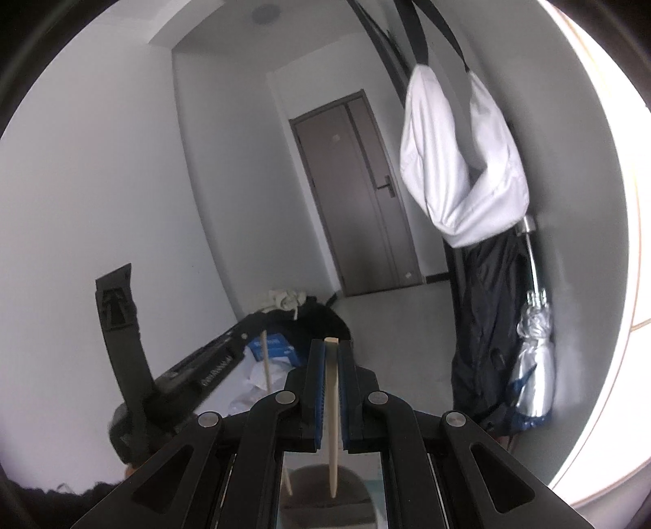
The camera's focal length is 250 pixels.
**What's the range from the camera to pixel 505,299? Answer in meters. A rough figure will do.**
0.3

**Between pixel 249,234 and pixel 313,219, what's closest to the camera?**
pixel 249,234

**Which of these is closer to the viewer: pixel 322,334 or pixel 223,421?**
pixel 223,421

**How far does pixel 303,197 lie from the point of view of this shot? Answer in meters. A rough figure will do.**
2.4

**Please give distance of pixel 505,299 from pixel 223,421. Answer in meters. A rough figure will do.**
0.4

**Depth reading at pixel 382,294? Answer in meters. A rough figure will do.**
2.5

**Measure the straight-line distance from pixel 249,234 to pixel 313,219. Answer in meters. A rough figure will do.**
1.0

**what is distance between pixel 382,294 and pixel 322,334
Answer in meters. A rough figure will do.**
1.2

